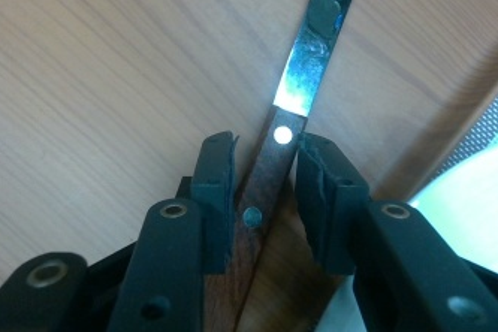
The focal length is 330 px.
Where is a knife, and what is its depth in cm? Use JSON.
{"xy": [250, 196], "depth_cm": 9.1}
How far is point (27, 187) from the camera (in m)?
0.106
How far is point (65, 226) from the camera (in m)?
0.105
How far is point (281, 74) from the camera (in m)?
0.118
